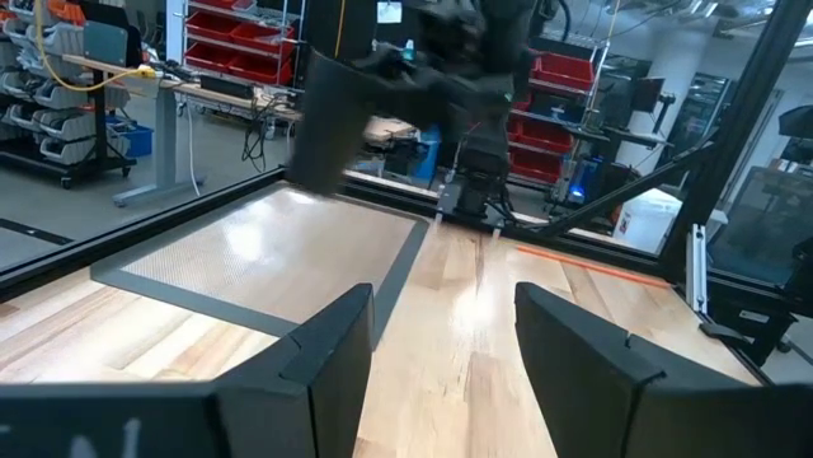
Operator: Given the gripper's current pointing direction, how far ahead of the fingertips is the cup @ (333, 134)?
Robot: 316mm.
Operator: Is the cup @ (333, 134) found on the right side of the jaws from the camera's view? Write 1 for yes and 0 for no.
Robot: 0
